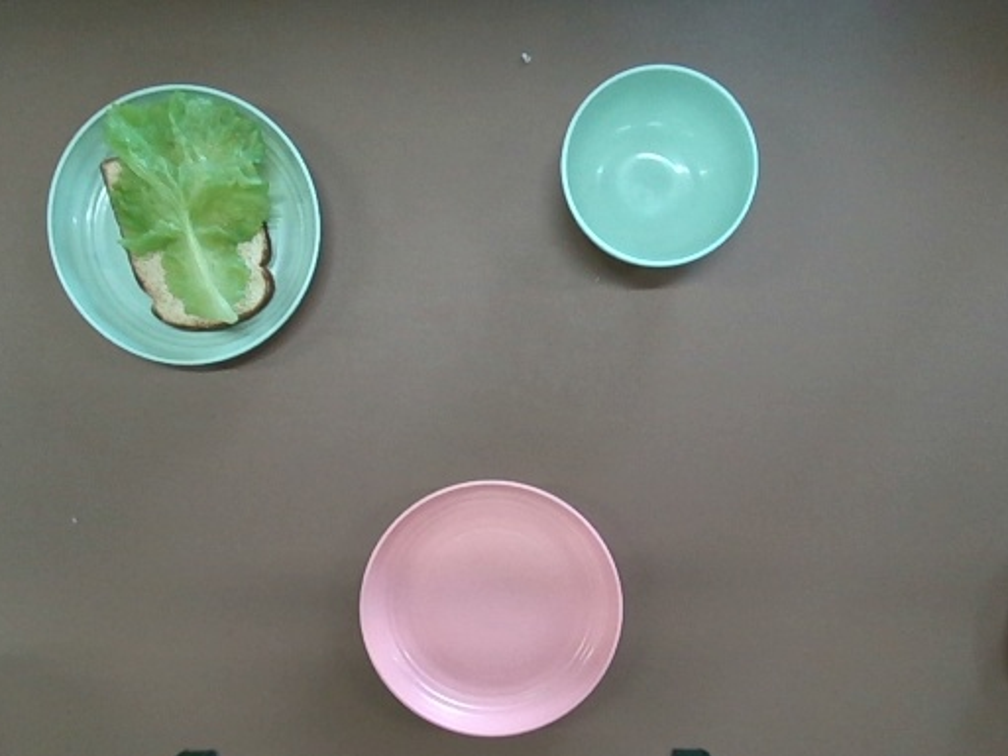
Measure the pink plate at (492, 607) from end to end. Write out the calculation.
Physical size ≈ 19.8 cm
Edge pixels: (360, 608), (621, 608)
Size in pixels = 621 - 360 = 261 px
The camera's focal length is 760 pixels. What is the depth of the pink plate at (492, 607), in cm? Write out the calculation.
Distance from the camera = focal length * physical size / size in pixels = 760 * 19.8 / 261 = 57.7 cm
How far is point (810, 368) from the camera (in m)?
0.58
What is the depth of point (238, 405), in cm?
58.6
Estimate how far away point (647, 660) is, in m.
0.60
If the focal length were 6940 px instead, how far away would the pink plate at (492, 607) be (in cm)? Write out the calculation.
Distance from the camera = focal length * physical size / size in pixels = 6940 * 19.8 / 261 = 526.5 cm
